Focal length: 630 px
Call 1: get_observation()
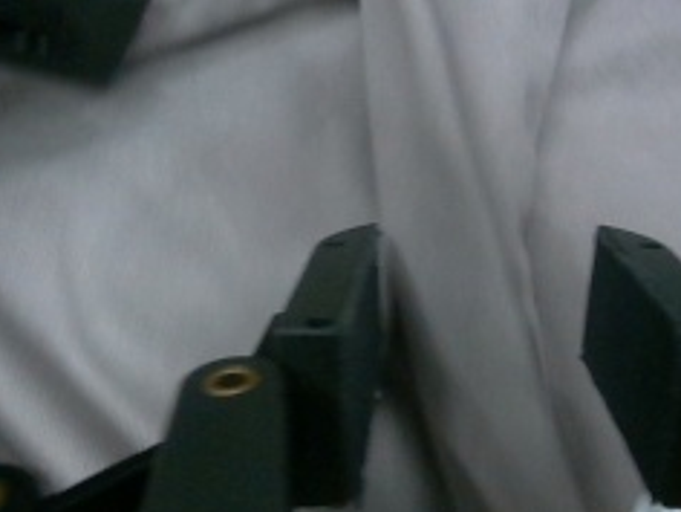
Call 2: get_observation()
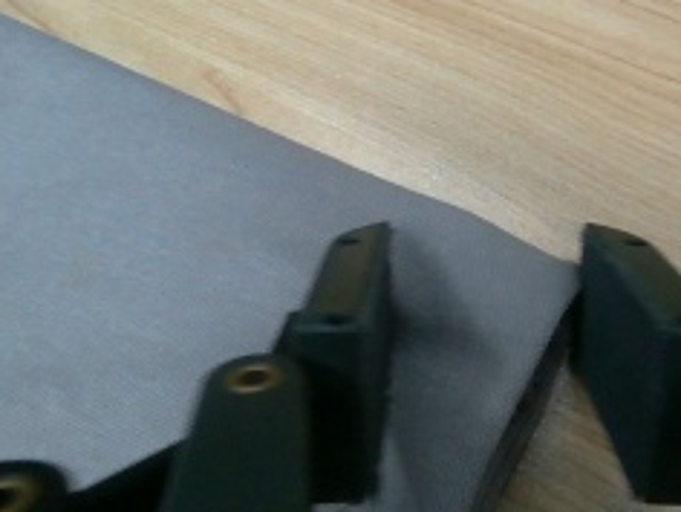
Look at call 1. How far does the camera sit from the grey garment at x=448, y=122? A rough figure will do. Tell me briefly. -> About 12cm from the camera.
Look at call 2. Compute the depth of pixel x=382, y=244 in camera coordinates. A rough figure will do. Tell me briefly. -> 9cm, roughly.
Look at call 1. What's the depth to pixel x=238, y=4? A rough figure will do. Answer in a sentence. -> Pixel x=238, y=4 sits about 15cm away.
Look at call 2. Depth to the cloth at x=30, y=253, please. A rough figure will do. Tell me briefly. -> Estimated at 12cm.
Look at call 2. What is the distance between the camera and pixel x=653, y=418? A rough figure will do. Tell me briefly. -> Depth: 7cm.
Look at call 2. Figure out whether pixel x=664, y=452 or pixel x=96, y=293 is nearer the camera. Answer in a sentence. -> Pixel x=664, y=452 is nearer.
